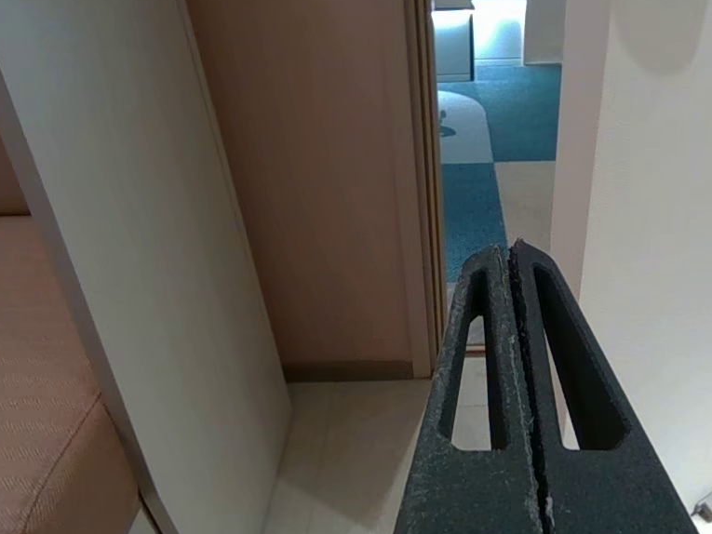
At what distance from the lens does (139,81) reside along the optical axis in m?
0.734

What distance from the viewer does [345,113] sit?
3.097ft

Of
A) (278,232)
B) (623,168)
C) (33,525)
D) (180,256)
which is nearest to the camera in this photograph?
(623,168)

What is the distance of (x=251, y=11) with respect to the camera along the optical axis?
0.882 metres

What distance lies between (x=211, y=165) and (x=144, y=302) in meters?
0.272

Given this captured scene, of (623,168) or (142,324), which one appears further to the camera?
(142,324)

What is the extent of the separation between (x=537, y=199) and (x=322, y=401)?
0.963m

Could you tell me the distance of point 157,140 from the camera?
0.766 metres

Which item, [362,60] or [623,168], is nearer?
[623,168]

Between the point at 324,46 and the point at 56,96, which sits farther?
the point at 324,46

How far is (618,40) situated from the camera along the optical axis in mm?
401

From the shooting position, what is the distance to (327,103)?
36.94 inches

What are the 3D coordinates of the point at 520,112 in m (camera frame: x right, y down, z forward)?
(0.626, -0.587, 2.258)

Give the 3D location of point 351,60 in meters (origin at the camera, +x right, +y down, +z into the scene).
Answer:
(-0.003, -0.296, 0.897)

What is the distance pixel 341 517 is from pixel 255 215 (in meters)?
0.522

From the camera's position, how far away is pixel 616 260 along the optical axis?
504 mm

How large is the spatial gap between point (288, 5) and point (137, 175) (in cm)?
33.6

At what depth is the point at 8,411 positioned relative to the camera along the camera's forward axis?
2.186 feet

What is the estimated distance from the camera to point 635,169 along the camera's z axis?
0.463 m

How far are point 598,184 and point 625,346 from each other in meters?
0.203

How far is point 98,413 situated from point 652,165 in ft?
1.908

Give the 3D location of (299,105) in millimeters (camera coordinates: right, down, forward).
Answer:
(-81, -241, 946)

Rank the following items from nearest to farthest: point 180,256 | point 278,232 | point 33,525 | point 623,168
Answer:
1. point 623,168
2. point 33,525
3. point 180,256
4. point 278,232
